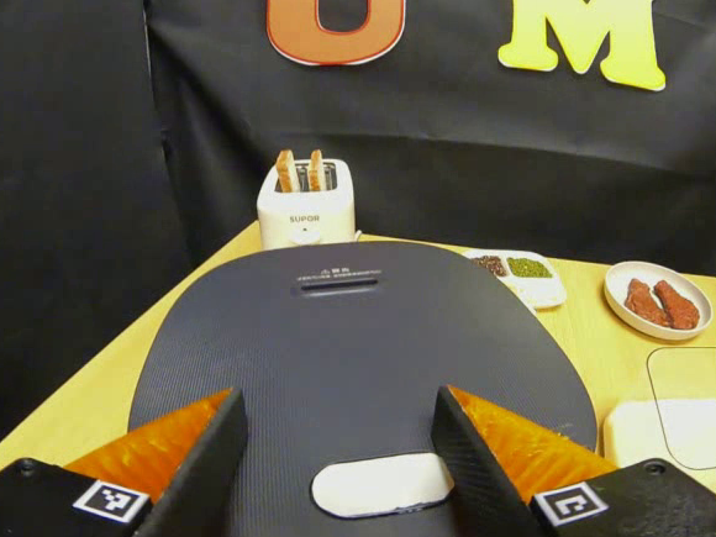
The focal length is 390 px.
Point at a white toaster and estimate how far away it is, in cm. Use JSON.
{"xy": [306, 209], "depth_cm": 46.6}
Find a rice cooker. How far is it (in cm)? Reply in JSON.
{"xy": [359, 375], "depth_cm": 16.4}
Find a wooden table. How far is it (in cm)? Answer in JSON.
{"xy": [656, 375], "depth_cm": 35.2}
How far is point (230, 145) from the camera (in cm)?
76.6
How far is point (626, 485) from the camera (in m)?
0.061
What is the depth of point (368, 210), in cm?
75.4
